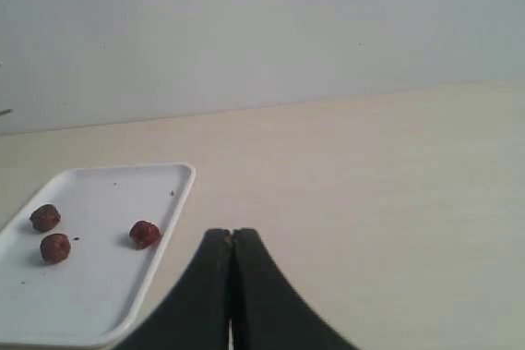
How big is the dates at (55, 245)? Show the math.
True span ≈ 2.8 cm
Edge pixels: (55, 234), (55, 263)
Span in the image = 263 - 234 = 29 px
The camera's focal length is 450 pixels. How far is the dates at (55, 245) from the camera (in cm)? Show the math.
Depth = focal length · true span / span in the image = 450 · 2.8 / 29 = 43.4 cm
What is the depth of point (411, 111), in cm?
60.9
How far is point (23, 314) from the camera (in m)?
0.389
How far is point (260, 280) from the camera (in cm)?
8.9
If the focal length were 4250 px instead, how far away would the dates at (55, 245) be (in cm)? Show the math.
Depth = focal length · true span / span in the image = 4250 · 2.8 / 29 = 410.3 cm
